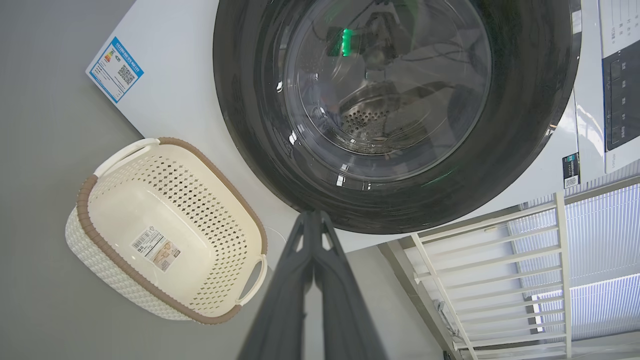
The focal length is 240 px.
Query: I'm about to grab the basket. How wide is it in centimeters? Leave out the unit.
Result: 28.4
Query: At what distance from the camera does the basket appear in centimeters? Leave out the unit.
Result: 46.5
